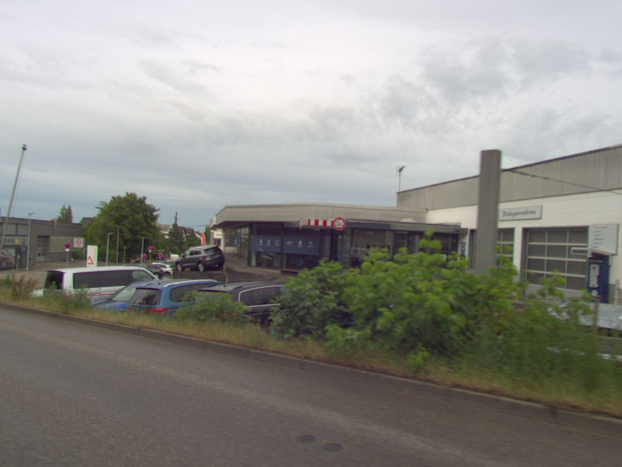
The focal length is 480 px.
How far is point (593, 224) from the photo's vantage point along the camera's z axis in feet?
55.2

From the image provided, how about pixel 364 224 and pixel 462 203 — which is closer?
pixel 364 224

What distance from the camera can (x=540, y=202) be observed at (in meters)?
19.5

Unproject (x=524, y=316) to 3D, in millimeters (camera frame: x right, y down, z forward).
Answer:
(2704, 1026, 6159)

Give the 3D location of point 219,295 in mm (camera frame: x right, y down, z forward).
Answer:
(-1783, 1171, 9409)

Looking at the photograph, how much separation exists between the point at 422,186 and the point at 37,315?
2287 cm

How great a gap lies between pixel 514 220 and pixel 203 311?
16184 millimetres

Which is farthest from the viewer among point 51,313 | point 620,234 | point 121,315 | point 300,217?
point 300,217

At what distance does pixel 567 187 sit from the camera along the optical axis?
18088 mm

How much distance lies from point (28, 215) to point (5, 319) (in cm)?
4820

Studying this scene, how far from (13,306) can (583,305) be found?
13311 millimetres

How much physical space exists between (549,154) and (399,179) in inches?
569

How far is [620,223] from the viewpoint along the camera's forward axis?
622 inches

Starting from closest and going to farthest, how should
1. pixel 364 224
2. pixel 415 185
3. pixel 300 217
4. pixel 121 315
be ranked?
1. pixel 121 315
2. pixel 364 224
3. pixel 300 217
4. pixel 415 185

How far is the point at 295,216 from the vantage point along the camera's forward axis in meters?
28.1

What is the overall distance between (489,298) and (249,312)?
15.8 ft

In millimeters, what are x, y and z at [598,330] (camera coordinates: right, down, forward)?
(3520, 1157, 5959)

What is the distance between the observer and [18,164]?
2387 cm

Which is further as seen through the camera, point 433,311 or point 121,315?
point 121,315

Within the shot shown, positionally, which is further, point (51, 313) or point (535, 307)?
point (51, 313)

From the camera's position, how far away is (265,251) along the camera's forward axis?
110 ft

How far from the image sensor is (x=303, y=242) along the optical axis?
1182 inches

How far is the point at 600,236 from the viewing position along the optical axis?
54.3 feet
